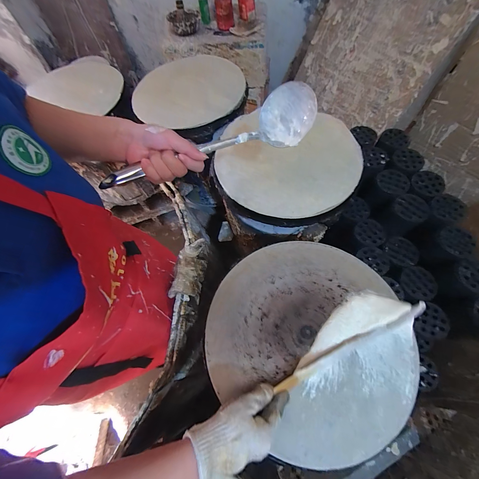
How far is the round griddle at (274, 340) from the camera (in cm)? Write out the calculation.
Edges: (312, 243), (312, 470)
Actual size ≈ 43.5 cm
Size in pixels = 470 - 243 = 227 px
Focal length ≈ 240 px
Distance from the camera = focal length × actual size / size in pixels = 240 × 43.5 / 227 = 46.0 cm
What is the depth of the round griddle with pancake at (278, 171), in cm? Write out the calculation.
Edges: (213, 168), (363, 168)
Actual size ≈ 40.6 cm
Size in pixels = 363 - 213 = 150 px
Distance from the camera = focal length × actual size / size in pixels = 240 × 40.6 / 150 = 65.0 cm
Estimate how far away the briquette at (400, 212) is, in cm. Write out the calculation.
Edges: (384, 228), (423, 200)
Actual size ≈ 15.6 cm
Size in pixels = √((423 - 384)² + (228 - 200)²) = 48 px
Distance from the camera = focal length × actual size / size in pixels = 240 × 15.6 / 48 = 78.0 cm
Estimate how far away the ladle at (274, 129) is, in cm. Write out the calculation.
Edges: (100, 188), (304, 82)
Actual size ≈ 35.0 cm
Size in pixels = √((304 - 100)² + (188 - 82)²) = 230 px
Distance from the camera = focal length × actual size / size in pixels = 240 × 35.0 / 230 = 36.5 cm
